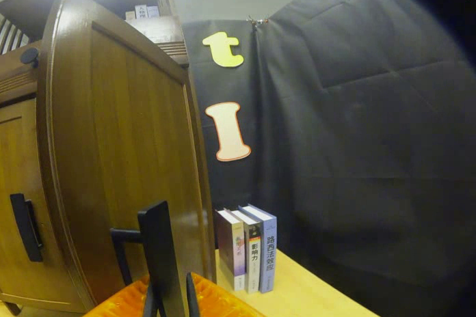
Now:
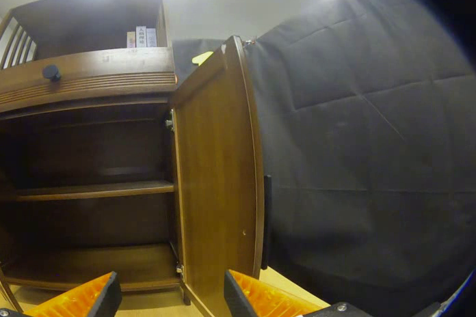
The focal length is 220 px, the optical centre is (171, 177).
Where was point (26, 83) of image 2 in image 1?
[7, 73]
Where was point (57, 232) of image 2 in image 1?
hidden
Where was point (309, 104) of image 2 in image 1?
[337, 82]
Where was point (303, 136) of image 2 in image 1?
[334, 118]
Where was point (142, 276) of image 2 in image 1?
hidden
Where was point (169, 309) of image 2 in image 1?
out of view
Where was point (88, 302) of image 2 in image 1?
on the gripper
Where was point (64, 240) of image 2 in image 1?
hidden
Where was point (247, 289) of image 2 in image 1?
on the gripper
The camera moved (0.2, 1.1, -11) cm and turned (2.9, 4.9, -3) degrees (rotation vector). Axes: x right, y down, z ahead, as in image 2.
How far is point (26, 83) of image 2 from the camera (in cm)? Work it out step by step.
In image 1: (7, 73)
Lens distortion: too large to triangulate
Depth ≈ 40.3 cm
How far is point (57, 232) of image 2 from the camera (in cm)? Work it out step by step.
In image 1: hidden, so can't triangulate
Depth ≈ 78.3 cm
